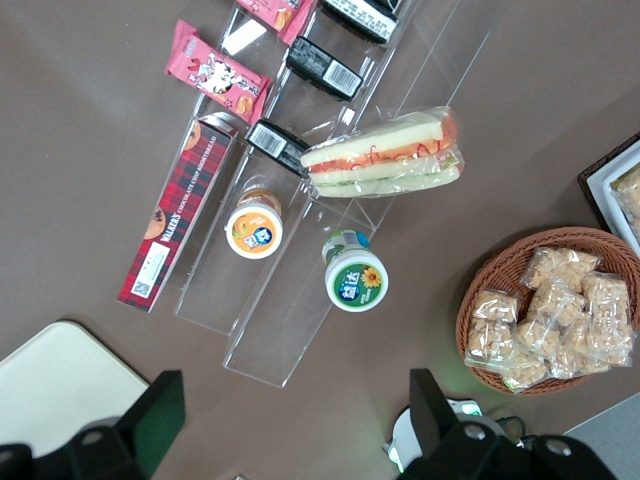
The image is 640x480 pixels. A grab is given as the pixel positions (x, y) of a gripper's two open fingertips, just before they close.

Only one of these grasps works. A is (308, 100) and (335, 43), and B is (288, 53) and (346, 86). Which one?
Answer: A

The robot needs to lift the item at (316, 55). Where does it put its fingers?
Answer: [[308, 96], [336, 49]]

